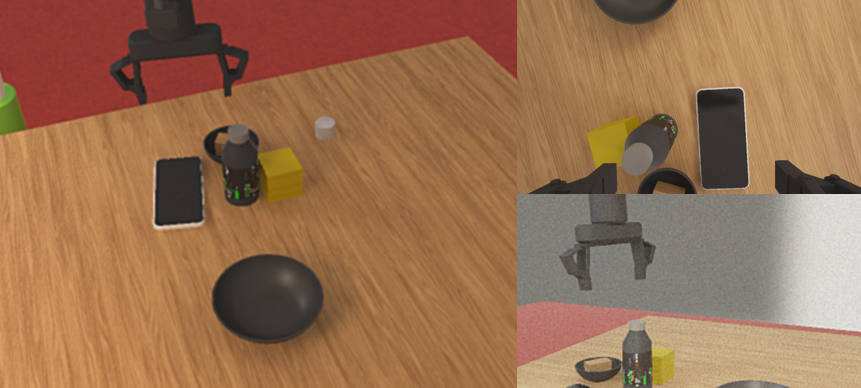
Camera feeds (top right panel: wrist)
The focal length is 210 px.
sideways offset the cube seen at <610, 140> vs gripper
Measure in m.
Answer:
0.12 m to the left.
sideways offset the bottle seen at <649, 144> vs gripper
Measure in m.
Answer:
0.05 m to the left.
how far do the fingers have to go forward to get to the cube seen at <610, 140>
Measure in m.
Answer:
0.15 m.
Along the approach direction, how far is the bottle seen at <649, 144> past the fingertips? Measure in m.
Answer:
0.10 m.
